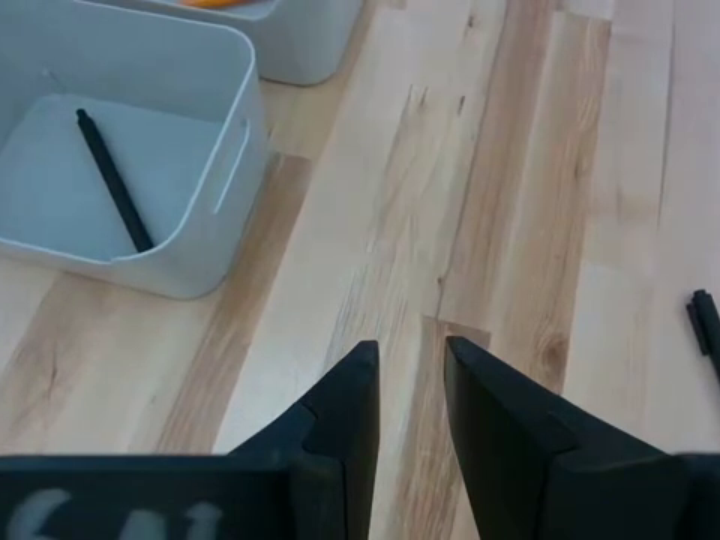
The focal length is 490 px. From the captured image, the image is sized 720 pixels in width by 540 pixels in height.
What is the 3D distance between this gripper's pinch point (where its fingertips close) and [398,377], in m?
0.166

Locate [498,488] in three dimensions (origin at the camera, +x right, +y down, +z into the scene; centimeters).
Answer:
(2.1, 3.3, 7.3)

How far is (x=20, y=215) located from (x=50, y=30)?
0.115 m

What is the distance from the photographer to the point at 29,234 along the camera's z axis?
0.306 metres

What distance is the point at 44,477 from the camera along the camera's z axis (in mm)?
36

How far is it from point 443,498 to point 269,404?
0.104 m

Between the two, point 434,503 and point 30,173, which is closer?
point 434,503

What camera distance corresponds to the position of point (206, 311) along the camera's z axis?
0.287 meters

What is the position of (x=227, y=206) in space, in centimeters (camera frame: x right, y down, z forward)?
(-7.2, -3.5, 26.6)

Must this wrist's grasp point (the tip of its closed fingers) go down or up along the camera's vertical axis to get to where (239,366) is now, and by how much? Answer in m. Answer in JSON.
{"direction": "down", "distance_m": 0.034}

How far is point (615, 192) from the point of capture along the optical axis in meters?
0.311

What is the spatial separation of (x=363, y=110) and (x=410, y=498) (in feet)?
0.813

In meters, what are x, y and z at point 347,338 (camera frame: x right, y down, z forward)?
(-0.007, 0.039, 0.279)

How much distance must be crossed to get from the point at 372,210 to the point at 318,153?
56mm

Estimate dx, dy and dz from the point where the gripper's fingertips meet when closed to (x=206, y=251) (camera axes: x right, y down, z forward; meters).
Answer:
(-0.092, -0.030, 0.146)

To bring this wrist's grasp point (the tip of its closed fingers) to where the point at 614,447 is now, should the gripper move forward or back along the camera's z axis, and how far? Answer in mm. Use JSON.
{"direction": "back", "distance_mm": 50}

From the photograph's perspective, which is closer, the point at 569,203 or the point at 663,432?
the point at 663,432

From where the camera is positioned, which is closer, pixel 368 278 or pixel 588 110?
pixel 368 278

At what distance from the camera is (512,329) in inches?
10.99

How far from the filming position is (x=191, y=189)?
0.316 meters

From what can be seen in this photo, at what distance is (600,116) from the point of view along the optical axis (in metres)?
0.333

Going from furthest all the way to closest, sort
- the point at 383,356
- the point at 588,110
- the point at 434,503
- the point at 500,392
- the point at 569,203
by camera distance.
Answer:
the point at 588,110 > the point at 569,203 > the point at 383,356 > the point at 434,503 > the point at 500,392

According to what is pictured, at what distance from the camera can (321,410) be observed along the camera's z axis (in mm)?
71

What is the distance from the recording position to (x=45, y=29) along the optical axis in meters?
0.294

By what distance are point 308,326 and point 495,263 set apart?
11.9 cm

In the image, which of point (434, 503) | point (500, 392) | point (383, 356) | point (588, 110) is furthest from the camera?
point (588, 110)

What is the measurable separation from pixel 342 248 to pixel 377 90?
0.124m
